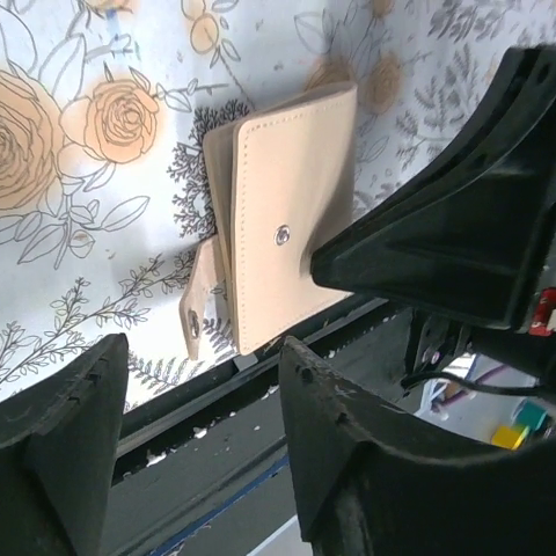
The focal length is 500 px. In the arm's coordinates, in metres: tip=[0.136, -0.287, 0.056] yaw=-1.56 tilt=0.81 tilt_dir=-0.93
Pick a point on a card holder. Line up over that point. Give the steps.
Card holder: pixel (278, 153)
Going straight down, the gripper lands at: (116, 293)
Offset right in the picture ≈ 0.064 m
Offset up in the picture ≈ 0.044 m
Picture right, in the arm's axes = (cos(yaw), sin(yaw)) = (cos(-1.56), sin(-1.56)) = (0.011, -1.000)
Picture up, in the arm's axes = (-sin(yaw), cos(yaw)) = (1.000, 0.011)
Move = offset right × picture right + offset up × picture up = 0.064 × (0.011, -1.000) + 0.044 × (1.000, 0.011) = (0.045, -0.064) m
New position = tip + move = (0.136, -0.287) + (0.045, -0.064) = (0.181, -0.351) m
Distance to move = √(0.045² + (-0.064)²) = 0.078 m
Already lined up (within 0.02 m)? 0.078 ≥ 0.02, so no
